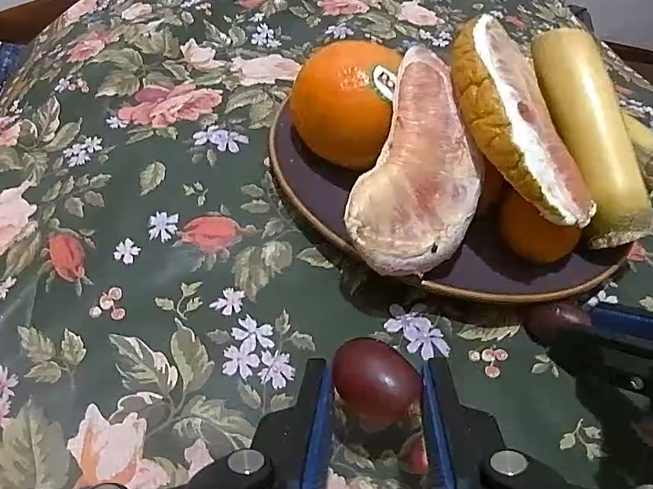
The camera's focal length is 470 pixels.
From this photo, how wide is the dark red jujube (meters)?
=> 0.025 m.
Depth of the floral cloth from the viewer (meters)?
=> 0.157 m.
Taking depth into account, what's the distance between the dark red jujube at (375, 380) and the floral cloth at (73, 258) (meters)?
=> 0.131 m.
